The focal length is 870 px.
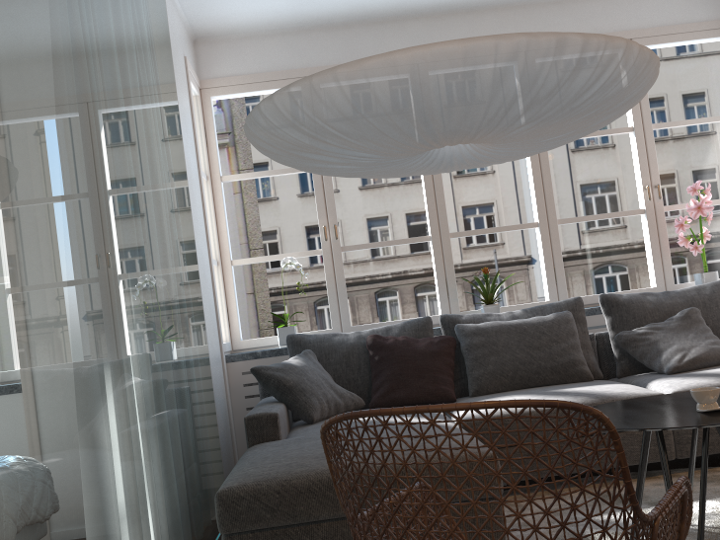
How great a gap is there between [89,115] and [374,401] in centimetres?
236

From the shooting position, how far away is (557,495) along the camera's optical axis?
5.39 feet

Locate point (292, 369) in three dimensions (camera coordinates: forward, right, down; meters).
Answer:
(4.41, -0.34, 0.51)

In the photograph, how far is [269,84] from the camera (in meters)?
5.52

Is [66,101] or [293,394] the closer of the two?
[66,101]

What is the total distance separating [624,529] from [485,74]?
4.45 feet

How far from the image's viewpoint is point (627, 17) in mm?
5617

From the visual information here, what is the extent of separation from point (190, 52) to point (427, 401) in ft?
8.35

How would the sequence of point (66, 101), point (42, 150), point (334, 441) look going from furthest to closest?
point (66, 101) > point (42, 150) > point (334, 441)

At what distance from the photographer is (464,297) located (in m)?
59.1

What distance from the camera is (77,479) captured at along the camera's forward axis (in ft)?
6.83

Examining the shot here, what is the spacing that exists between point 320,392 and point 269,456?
108 centimetres

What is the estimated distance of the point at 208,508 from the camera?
12.6ft

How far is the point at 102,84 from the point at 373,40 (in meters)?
2.95

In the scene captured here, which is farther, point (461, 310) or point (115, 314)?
point (461, 310)

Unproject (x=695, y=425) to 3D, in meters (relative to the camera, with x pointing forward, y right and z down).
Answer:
(2.53, 0.98, 0.46)

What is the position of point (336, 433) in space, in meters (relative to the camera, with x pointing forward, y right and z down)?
(1.89, -0.05, 0.36)

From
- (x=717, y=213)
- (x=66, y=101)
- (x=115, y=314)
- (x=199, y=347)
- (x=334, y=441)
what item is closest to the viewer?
(x=334, y=441)

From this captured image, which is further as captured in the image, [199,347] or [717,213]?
[717,213]

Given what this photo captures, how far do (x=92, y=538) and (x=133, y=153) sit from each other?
1.57 meters

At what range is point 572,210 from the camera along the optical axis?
54630 mm

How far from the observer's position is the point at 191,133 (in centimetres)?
488

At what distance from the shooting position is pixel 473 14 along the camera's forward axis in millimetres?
5591
